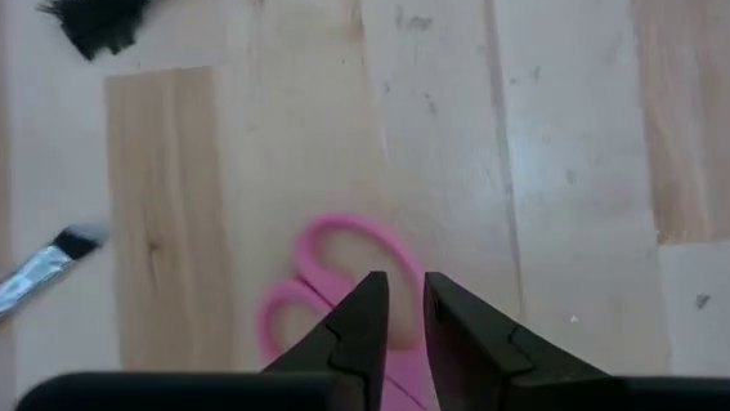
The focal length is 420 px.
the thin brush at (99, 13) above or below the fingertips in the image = above
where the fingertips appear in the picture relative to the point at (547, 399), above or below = above
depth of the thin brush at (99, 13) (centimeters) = 13.7
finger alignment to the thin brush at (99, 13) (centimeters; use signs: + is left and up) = [+10.0, +7.1]
